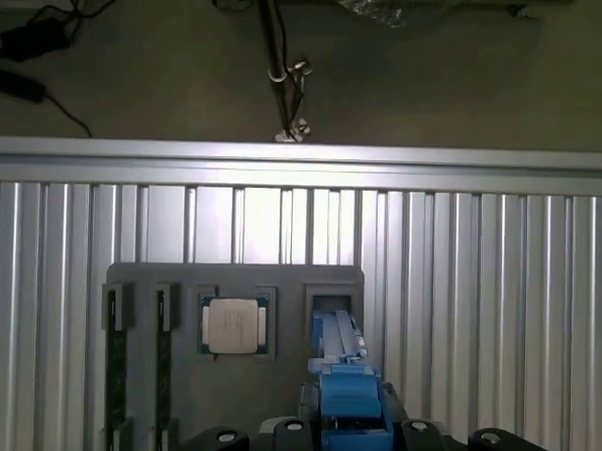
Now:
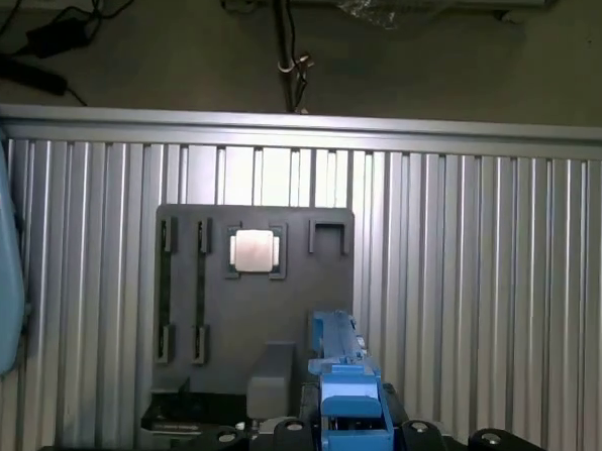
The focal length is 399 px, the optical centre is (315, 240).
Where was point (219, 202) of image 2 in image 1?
[189, 257]
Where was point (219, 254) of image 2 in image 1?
[189, 328]
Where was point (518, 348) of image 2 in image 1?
[576, 442]
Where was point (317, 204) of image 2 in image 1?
[316, 259]
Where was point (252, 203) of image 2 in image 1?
[231, 258]
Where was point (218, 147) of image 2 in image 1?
[187, 187]
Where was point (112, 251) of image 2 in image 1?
[51, 324]
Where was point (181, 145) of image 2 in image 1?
[139, 185]
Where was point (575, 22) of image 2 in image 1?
[596, 17]
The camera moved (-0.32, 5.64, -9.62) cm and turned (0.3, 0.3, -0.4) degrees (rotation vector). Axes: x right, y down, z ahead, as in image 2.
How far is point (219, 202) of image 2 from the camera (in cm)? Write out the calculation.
Match in image 1: (189, 257)
Lens distortion: small
Without the rotation = (189, 257) rotated by (-0.3, -0.3, 0.4) degrees = (187, 258)
Parallax in y = 258 - 202 = 56 px
Pixels from centre = 258 - 240 = 18 px
Depth = (focal length * move down - pixels from centre * move ahead) / parallax = (399 * 5.64 - 18 * (-9.62)) / 56 = (2250.36 - (-173.16)) / 56 = 2423.52 / 56 = 43.3 cm
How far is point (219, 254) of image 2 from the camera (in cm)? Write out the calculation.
Match in image 1: (189, 328)
Lens distortion: small
Without the rotation = (189, 328) rotated by (-0.3, -0.3, 0.4) degrees = (186, 329)
Parallax in y = 329 - 254 = 75 px
Pixels from centre = 329 - 240 = 89 px
Depth = (focal length * move down - pixels from centre * move ahead) / parallax = (399 * 5.64 - 89 * (-9.62)) / 75 = (2250.36 - (-856.18)) / 75 = 3106.54 / 75 = 41.4 cm
